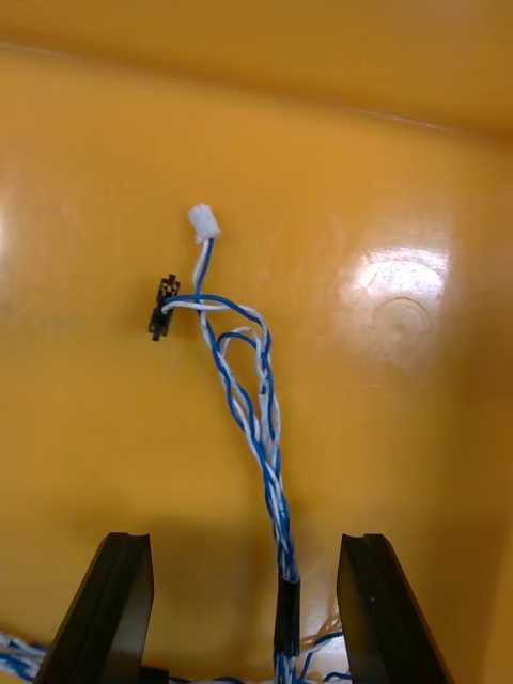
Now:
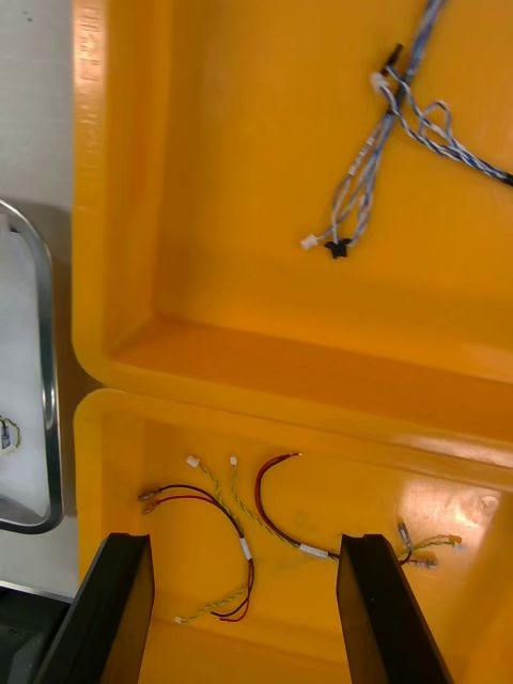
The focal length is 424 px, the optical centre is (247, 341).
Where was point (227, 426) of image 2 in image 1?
out of view
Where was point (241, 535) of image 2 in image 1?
out of view
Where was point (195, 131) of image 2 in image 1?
out of view
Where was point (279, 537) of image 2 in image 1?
out of view
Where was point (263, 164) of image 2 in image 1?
out of view
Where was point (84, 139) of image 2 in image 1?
out of view
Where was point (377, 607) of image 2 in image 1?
on the gripper
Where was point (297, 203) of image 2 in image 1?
out of view
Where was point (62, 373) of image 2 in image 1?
out of view
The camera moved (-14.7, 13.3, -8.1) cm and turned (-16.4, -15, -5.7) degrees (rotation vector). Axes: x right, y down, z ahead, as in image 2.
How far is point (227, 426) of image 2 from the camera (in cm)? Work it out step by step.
Same point in image 1: out of view, so can't triangulate
Depth by eye ~ 22.5 cm
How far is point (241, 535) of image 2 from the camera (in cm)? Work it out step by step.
Same point in image 1: out of view, so can't triangulate
Depth by eye ~ 33.4 cm
